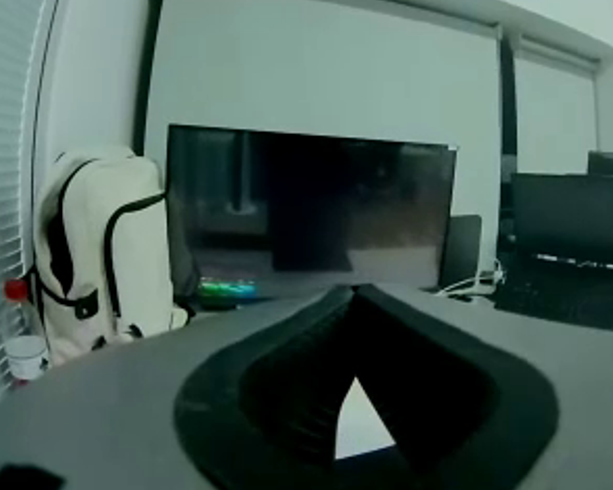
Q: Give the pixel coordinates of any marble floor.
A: not in the image
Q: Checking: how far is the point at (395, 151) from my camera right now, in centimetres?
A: 62.9 cm
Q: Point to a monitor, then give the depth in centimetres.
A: (311, 199), 63.8 cm
